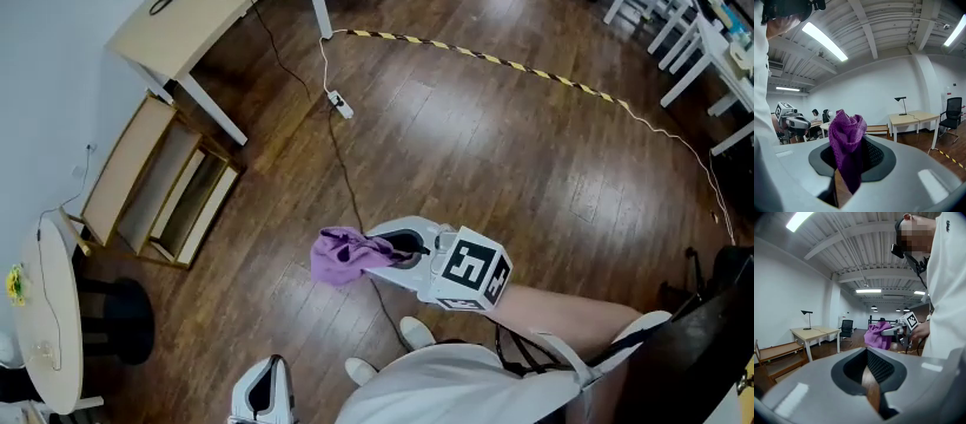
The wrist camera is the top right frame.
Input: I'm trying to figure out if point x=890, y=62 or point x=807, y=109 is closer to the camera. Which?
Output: Point x=890, y=62.
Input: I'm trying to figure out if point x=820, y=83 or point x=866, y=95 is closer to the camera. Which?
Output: Point x=866, y=95.
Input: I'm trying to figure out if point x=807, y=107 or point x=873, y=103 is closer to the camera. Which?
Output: Point x=873, y=103.
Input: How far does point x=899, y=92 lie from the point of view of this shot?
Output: ~1.68 metres.
